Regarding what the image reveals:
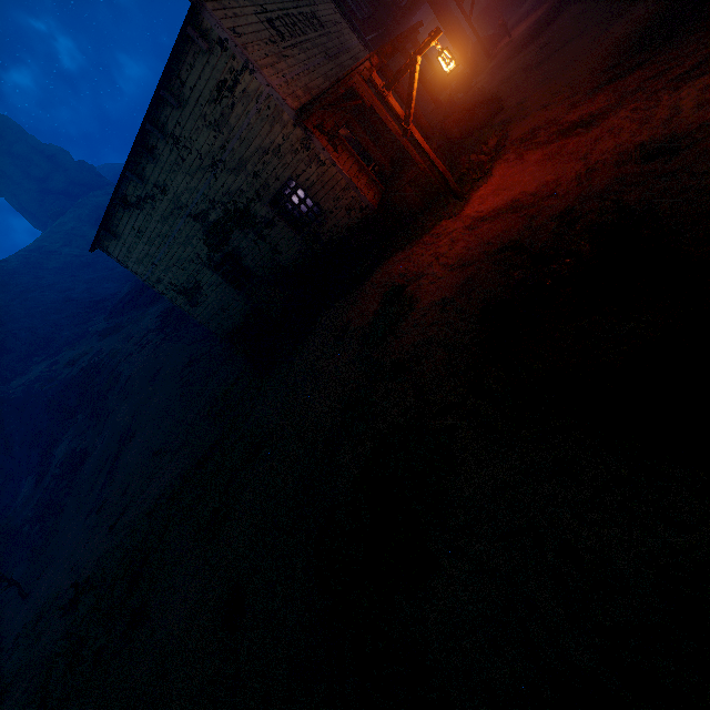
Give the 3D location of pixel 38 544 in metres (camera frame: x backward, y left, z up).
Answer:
(-22.36, 19.95, -11.91)

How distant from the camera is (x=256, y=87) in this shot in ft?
29.8

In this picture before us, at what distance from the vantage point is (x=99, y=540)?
12.8 metres

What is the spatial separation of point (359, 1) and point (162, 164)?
1559 centimetres

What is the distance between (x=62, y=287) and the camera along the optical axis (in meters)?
47.0

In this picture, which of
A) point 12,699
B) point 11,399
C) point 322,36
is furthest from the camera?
point 11,399

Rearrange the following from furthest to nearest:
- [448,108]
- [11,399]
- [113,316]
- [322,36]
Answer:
[113,316], [11,399], [448,108], [322,36]

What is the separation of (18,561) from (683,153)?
3520 centimetres

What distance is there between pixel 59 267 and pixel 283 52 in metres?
61.8

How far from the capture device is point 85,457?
24.1 m

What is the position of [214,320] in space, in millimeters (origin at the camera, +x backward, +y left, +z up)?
(-15953, 6306, 1570)

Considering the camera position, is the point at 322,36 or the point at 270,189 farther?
the point at 322,36

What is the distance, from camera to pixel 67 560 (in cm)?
1451

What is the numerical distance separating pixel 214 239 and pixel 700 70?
41.5ft

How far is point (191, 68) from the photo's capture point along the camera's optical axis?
9117 mm

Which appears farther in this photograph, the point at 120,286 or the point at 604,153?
the point at 120,286

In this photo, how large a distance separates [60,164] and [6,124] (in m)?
11.2

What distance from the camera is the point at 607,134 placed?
5996 millimetres

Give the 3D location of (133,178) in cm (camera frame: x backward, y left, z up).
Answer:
(-1166, 727, 581)

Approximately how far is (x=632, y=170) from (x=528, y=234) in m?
1.47

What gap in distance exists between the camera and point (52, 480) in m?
24.4

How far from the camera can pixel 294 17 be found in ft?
38.2

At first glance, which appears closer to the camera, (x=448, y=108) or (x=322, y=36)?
(x=322, y=36)
